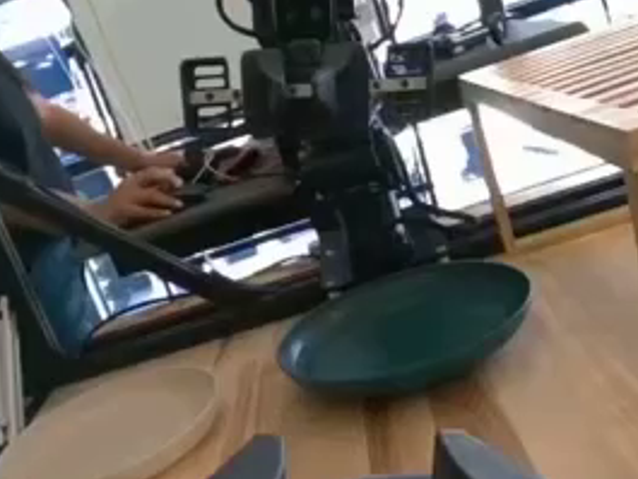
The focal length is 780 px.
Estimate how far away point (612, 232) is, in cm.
69.0
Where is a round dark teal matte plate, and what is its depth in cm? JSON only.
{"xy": [408, 330], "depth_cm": 62.7}
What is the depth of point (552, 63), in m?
0.549
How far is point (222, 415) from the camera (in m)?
0.610
